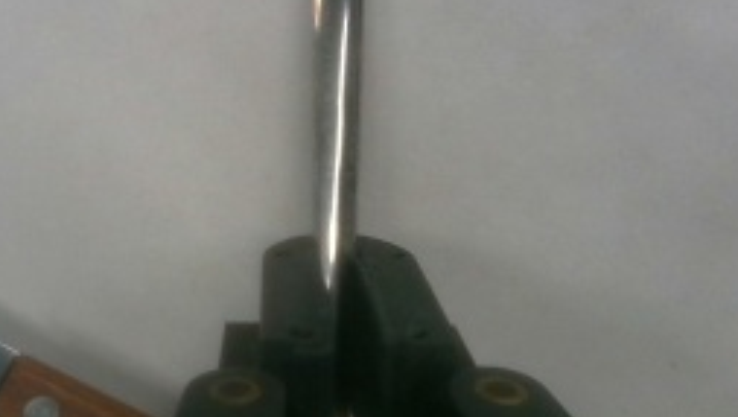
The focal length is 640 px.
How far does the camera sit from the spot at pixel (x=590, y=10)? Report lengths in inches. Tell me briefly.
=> About 4.8 in from the camera.
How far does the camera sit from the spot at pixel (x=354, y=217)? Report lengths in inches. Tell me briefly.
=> About 4.2 in from the camera.
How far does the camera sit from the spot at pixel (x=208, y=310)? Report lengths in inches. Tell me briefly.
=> About 4.4 in from the camera.
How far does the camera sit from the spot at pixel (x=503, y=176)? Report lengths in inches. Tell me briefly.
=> About 4.6 in from the camera.
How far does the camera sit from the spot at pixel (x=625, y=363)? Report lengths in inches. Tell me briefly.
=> About 4.5 in from the camera.
